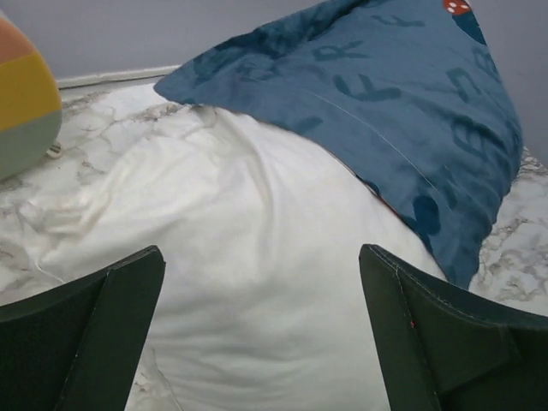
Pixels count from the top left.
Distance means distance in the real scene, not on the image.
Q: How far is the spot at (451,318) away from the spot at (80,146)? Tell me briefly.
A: Just about 23.0 inches.
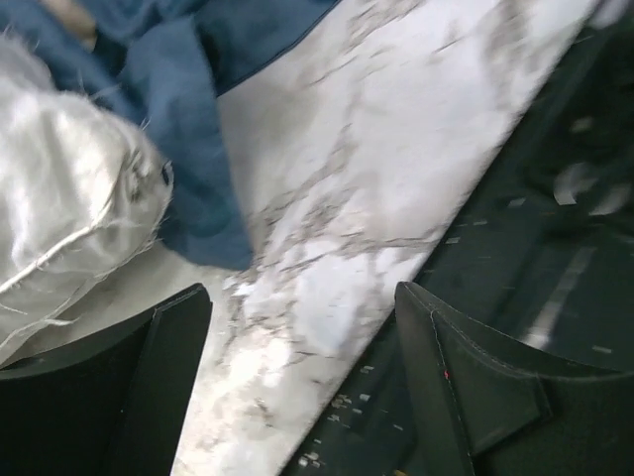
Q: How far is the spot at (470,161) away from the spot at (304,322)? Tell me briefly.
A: Just about 5.1 inches.
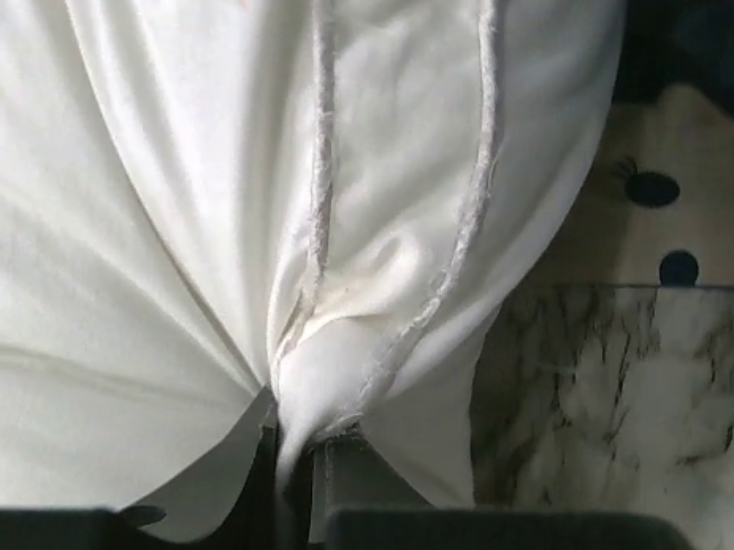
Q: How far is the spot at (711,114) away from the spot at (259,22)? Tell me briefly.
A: Just about 7.0 inches.
